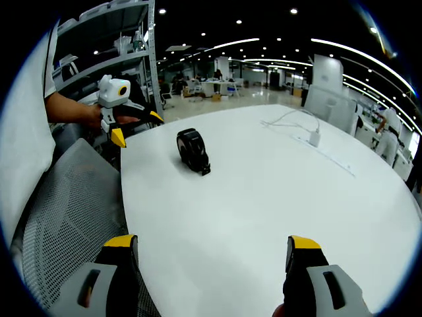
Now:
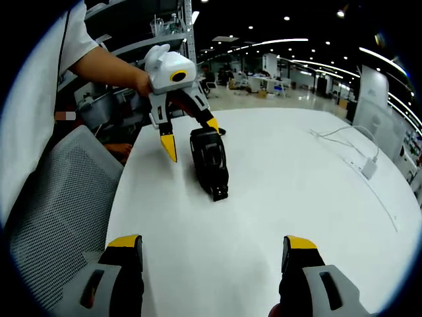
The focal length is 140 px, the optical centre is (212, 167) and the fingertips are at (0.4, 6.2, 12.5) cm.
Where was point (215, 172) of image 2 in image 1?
[198, 157]
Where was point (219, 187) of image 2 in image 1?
[203, 166]
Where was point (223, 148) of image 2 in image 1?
[202, 140]
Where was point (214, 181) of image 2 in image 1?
[200, 162]
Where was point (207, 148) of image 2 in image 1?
[193, 140]
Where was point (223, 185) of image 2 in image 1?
[206, 164]
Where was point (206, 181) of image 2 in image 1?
[194, 163]
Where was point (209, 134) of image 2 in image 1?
[192, 132]
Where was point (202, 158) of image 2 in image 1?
[191, 147]
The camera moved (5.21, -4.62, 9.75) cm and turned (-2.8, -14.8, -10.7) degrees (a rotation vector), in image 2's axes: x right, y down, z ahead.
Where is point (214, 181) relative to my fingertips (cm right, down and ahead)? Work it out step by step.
Match in image 1: (200, 162)
Lens distortion: small
With the camera's turn undone = (200, 162) rotated by (2.8, 14.8, 10.7) degrees = (238, 156)
Shift in y = 156 − 181 = -25 px
Pixels from centre = 156 − 167 = -11 px
Depth = (focal length × move down − pixels from centre × move ahead) ÷ shift = (140 × (-4.62) − (-11) × 9.75) ÷ (-25) = (-646.8 − (-107.25)) ÷ (-25) = -539.55 ÷ (-25) = 21.6 cm
Right of the camera = (x − centre x) × depth ÷ focal length = (214 − 212) × 21.6 ÷ 140 = 0.3 cm
Down from the camera = (y − centre y) × depth ÷ focal length = (181 − 167) × 21.6 ÷ 140 = 2.2 cm
From the fingertips = (right, down, depth) − fingertips = (0.3, 2.2, 21.6) − (0.4, 6.2, 12.5) = (-0.1, -4.0, 9.1) cm
Is that point where the fingertips would close? no
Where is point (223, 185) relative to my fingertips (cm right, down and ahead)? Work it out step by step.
Match in image 1: (206, 164)
Lens distortion: small
With the camera's turn undone = (206, 164) rotated by (2.8, 14.8, 10.7) degrees = (244, 159)
Shift in y = 159 − 185 = -26 px
Pixels from centre = 159 − 167 = -8 px
Depth = (focal length × move down − pixels from centre × move ahead) ÷ shift = (140 × (-4.62) − (-8) × 9.75) ÷ (-26) = (-646.8 − (-78)) ÷ (-26) = -568.8 ÷ (-26) = 21.9 cm
Right of the camera = (x − centre x) × depth ÷ focal length = (223 − 212) × 21.9 ÷ 140 = 1.7 cm
Down from the camera = (y − centre y) × depth ÷ focal length = (185 − 167) × 21.9 ÷ 140 = 2.8 cm
From the fingertips = (right, down, depth) − fingertips = (1.7, 2.8, 21.9) − (0.4, 6.2, 12.5) = (1.3, -3.4, 9.4) cm
Is that point where the fingertips would close? no
